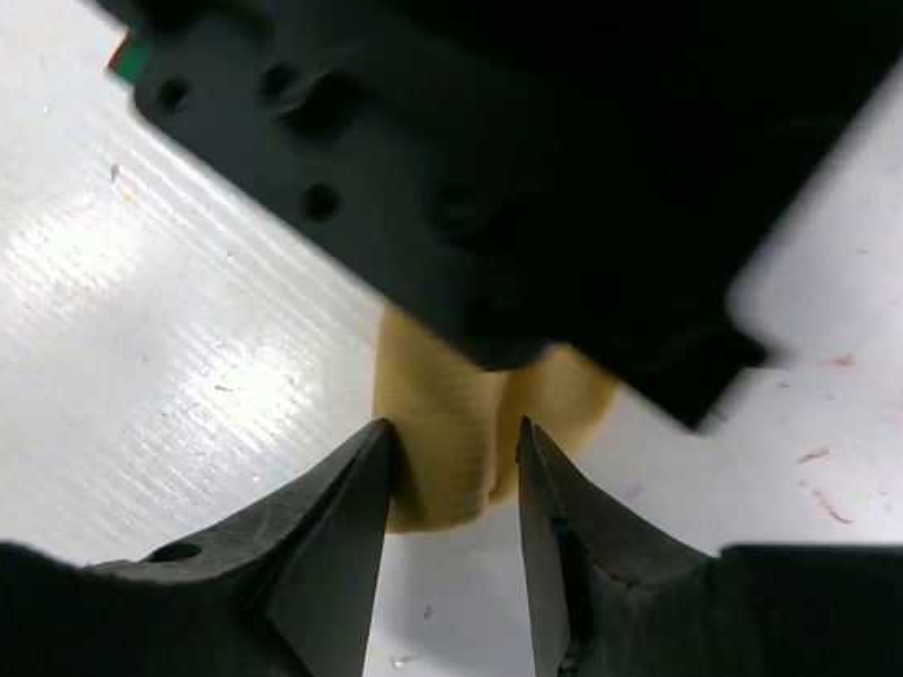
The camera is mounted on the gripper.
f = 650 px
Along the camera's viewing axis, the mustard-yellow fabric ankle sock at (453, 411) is 5.9 in out.
